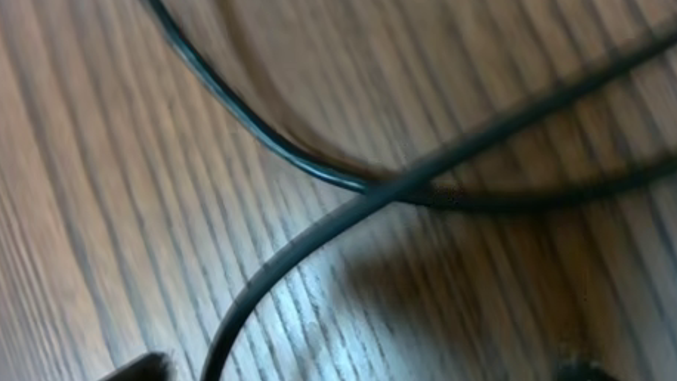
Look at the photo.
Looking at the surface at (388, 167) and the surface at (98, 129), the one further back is the surface at (98, 129).
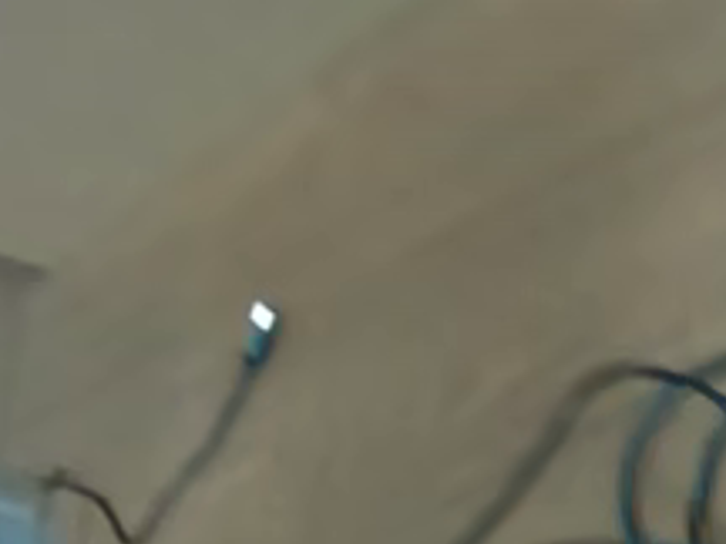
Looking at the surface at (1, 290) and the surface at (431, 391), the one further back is the surface at (1, 290).
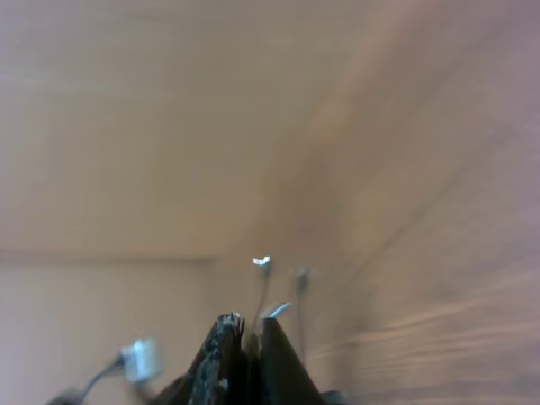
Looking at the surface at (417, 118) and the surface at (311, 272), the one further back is the surface at (311, 272).
